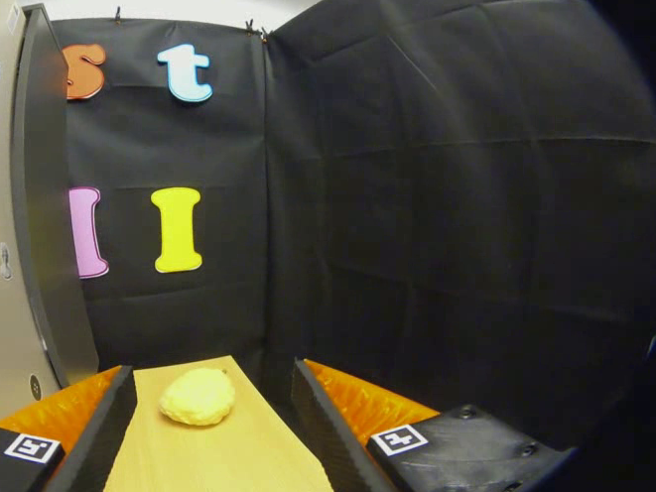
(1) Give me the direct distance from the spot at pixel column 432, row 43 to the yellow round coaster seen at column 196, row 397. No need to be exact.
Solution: A string stretched from the spot at pixel column 432, row 43 to the yellow round coaster seen at column 196, row 397 would measure 11 in.
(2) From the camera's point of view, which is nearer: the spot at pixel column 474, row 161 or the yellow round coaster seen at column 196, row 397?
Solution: Depth-wise, of the spot at pixel column 474, row 161 and the yellow round coaster seen at column 196, row 397, the nearer is the yellow round coaster seen at column 196, row 397.
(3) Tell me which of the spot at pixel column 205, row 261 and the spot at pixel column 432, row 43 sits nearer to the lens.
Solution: For the spot at pixel column 205, row 261 versus the spot at pixel column 432, row 43, closer to the camera is the spot at pixel column 432, row 43.
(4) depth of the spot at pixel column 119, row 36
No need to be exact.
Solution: Measured from the camera, the spot at pixel column 119, row 36 is 7 in away.
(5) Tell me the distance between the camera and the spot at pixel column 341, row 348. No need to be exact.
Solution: The spot at pixel column 341, row 348 lies at roughly 10 in from the camera.
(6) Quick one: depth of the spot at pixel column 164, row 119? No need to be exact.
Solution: The distance from the camera to the spot at pixel column 164, row 119 is 9 in.
